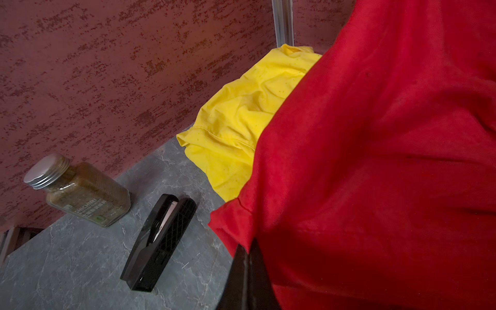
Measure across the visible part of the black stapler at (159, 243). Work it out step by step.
True span: about 4.8 cm
Edges: (139, 232), (173, 251)
Span in pixels = sqrt((173 - 139)^2 + (251 - 232)^2) = 39 px
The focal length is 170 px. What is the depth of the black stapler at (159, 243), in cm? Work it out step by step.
Distance from the camera = focal length * true span / span in pixels = 170 * 4.8 / 39 = 20.9 cm
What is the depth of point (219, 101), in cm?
33.3
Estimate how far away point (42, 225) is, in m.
0.373
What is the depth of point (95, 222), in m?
0.263
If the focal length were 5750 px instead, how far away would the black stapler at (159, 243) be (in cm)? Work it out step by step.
Distance from the camera = focal length * true span / span in pixels = 5750 * 4.8 / 39 = 707.7 cm
